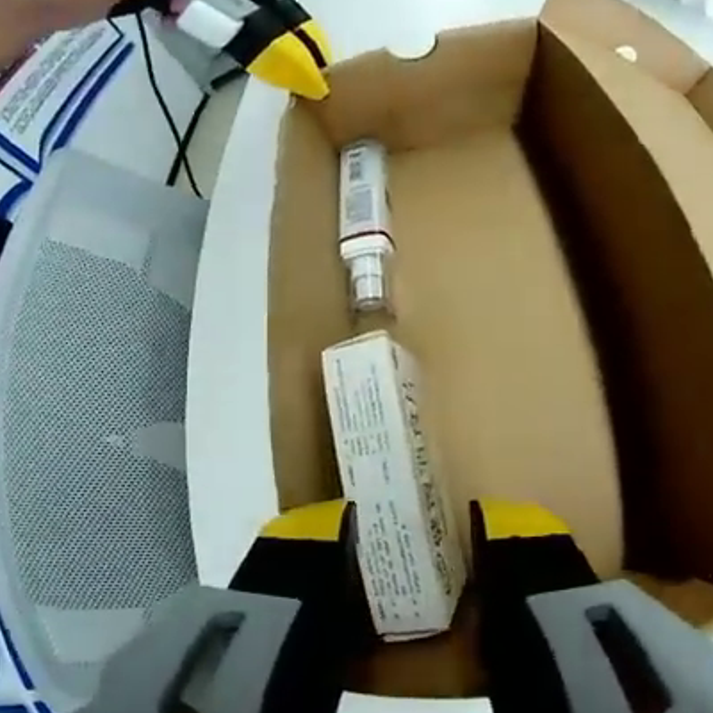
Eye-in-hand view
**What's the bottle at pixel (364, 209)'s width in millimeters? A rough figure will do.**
around 27mm

